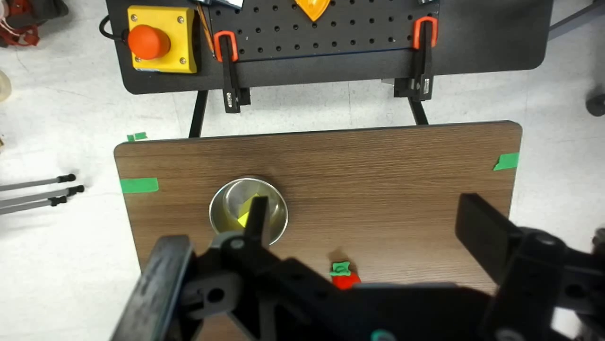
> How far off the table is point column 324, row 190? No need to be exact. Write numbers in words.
Zero centimetres.
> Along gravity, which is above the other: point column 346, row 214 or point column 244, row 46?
Point column 244, row 46.
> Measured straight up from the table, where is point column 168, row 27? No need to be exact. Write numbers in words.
Six centimetres.
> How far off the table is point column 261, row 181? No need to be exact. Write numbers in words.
Two centimetres.
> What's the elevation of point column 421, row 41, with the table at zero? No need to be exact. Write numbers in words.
Three centimetres.
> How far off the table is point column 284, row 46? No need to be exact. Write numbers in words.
Two centimetres.
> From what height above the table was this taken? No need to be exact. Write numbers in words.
Fifty-two centimetres.
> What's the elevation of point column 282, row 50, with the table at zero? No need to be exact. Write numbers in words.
Two centimetres.
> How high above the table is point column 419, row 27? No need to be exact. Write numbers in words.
Three centimetres.
